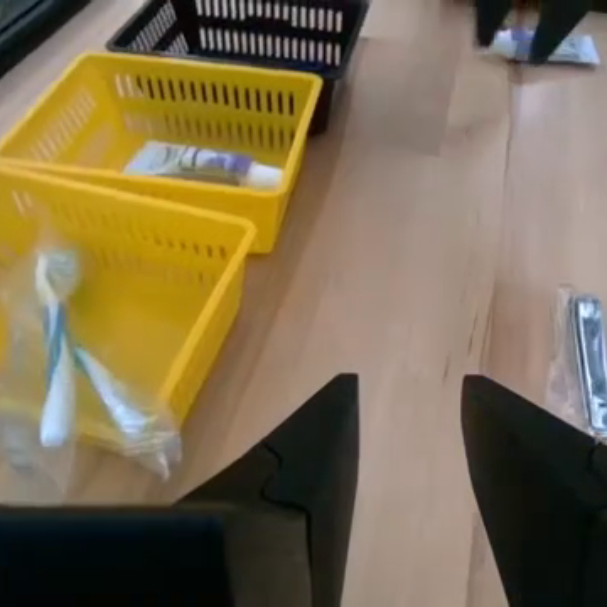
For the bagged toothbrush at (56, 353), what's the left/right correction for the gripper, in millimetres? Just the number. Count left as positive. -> 122
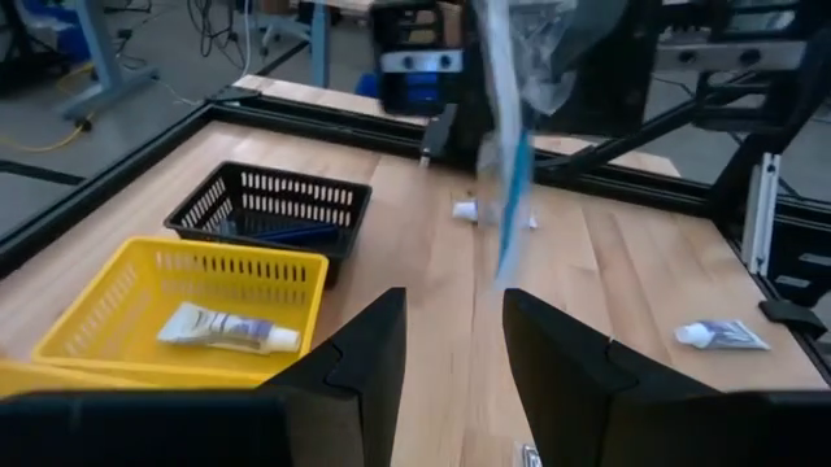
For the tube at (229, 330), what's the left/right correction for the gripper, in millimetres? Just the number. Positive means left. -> 150
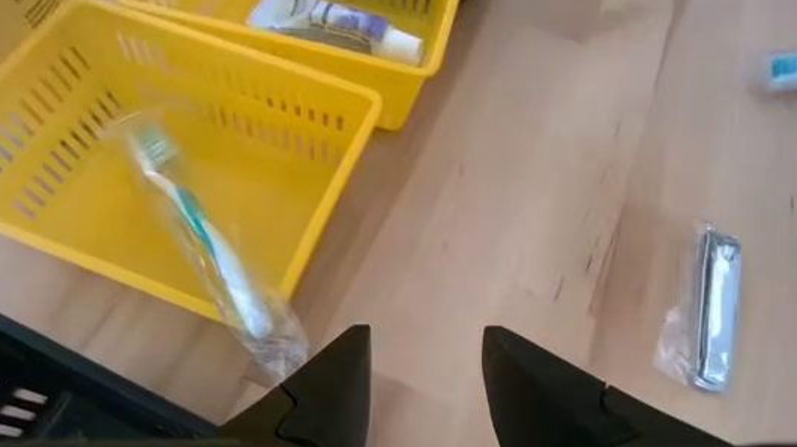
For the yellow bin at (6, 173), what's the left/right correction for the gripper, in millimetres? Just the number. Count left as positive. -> 174
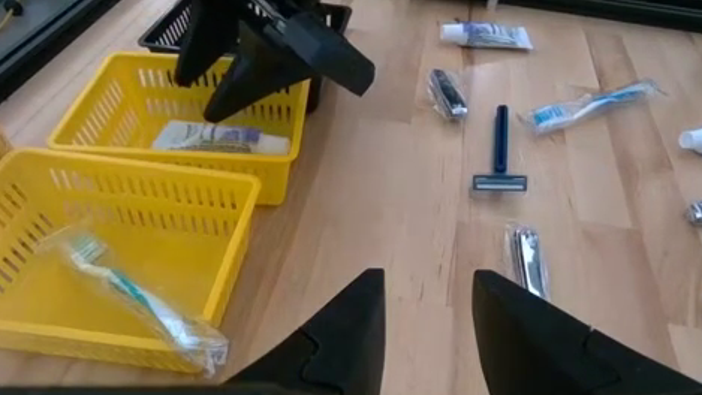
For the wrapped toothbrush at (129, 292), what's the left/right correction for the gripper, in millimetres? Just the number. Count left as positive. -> 138
